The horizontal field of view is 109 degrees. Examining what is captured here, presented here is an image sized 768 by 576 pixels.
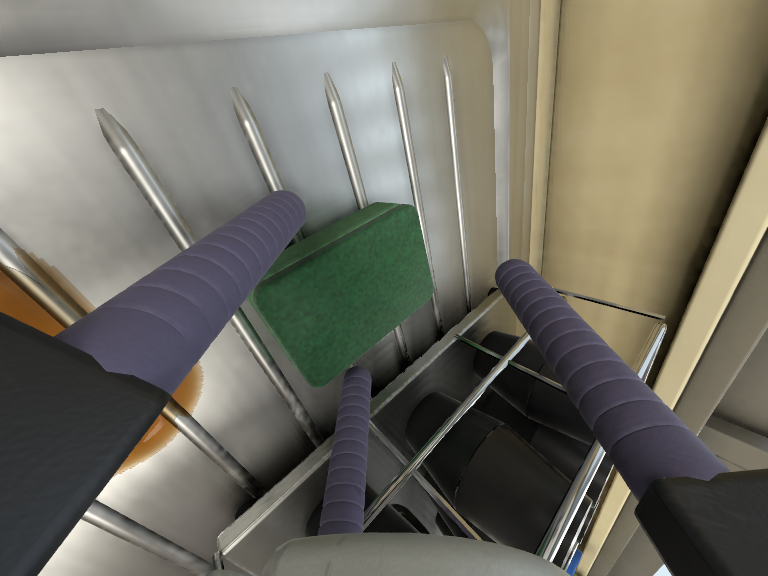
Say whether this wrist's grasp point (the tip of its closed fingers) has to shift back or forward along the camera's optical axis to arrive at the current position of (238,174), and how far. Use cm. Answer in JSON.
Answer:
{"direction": "back", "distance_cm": 2.0}

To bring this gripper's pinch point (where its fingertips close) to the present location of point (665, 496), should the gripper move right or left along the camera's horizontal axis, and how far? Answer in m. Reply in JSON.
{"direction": "right", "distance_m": 0.048}

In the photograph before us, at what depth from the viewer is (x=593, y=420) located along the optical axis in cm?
6.7

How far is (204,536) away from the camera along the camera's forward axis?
0.525ft

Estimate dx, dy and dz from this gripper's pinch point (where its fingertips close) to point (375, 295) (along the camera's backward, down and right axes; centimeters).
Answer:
(-0.5, 0.2, -0.6)

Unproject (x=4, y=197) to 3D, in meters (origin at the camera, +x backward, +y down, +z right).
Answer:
(-0.084, -0.028, -0.117)

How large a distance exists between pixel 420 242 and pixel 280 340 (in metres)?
0.090

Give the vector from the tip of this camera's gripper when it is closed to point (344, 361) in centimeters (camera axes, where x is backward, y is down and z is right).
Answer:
(-0.4, 3.7, -2.2)

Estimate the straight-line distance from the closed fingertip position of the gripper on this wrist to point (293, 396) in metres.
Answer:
0.091

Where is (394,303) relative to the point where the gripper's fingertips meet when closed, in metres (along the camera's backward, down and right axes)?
(-0.016, 0.007, 0.005)

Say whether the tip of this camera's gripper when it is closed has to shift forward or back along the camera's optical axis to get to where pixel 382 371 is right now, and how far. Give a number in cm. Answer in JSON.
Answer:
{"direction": "forward", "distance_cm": 7.9}

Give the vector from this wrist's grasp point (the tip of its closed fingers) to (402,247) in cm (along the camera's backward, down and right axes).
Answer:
(-0.8, -2.4, 0.9)

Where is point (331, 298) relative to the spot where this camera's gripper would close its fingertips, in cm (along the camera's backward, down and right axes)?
(1.2, 0.3, -2.6)

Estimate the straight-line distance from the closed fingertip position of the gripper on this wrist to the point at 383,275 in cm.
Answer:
1.0

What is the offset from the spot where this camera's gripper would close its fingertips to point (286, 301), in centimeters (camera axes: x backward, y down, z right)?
(2.6, 0.4, -4.3)

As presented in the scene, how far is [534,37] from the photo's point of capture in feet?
0.693

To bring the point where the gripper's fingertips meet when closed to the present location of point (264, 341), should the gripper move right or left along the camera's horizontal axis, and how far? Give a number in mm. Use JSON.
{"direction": "left", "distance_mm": 67}

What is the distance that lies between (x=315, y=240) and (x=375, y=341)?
0.065 meters

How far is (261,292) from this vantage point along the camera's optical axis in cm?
10.8
